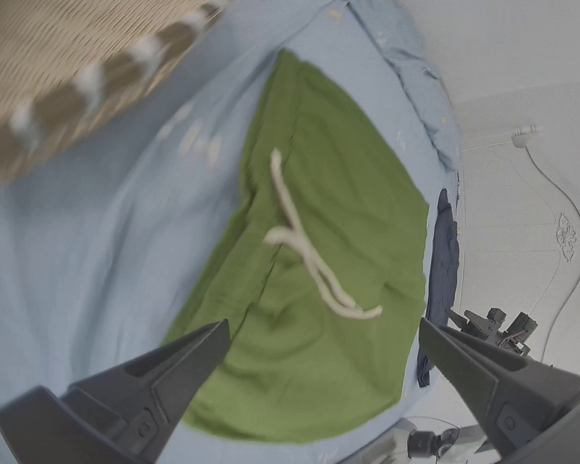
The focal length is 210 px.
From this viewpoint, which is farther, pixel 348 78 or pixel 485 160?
pixel 485 160

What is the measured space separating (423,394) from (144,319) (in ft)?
2.848

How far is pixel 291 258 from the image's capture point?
0.156m

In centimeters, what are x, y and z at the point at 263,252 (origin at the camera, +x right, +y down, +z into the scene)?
(-1.8, 1.4, 14.1)

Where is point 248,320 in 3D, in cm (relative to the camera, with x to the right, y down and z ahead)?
(-2.9, 5.9, 13.5)

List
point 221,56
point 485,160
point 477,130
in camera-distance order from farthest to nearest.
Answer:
point 477,130 → point 485,160 → point 221,56

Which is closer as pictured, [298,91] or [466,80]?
[298,91]

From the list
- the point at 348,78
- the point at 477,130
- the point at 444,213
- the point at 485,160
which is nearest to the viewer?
the point at 348,78

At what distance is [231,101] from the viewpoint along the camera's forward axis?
6.46 inches

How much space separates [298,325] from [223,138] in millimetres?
160

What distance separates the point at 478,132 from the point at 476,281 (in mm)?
973

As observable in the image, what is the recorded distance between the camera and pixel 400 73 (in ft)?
1.364

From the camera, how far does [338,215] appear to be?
20.3 centimetres

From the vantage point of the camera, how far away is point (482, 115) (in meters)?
0.947

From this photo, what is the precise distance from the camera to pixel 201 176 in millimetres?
152

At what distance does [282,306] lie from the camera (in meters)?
0.147

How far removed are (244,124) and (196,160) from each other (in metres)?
0.057

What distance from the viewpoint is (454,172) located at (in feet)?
2.728

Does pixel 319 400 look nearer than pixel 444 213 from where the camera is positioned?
Yes

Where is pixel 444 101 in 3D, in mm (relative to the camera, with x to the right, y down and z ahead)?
(560, -492, 553)

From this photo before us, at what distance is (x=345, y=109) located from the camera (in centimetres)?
23.9

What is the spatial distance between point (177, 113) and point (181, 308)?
0.143 metres

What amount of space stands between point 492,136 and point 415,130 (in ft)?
3.143
